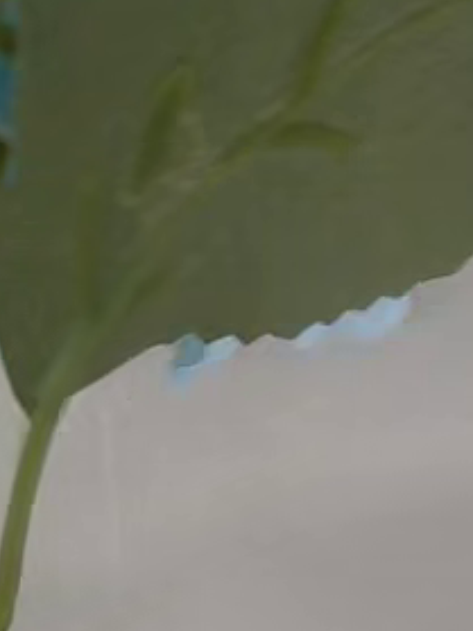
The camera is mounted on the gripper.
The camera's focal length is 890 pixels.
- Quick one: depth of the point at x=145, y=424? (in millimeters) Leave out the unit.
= 157
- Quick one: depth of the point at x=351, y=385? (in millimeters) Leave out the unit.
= 159
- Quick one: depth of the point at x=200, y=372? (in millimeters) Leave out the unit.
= 154
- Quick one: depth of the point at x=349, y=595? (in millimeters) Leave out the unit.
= 185
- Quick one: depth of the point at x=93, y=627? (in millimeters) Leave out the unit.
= 181
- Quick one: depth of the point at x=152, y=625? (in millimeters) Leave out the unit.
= 183
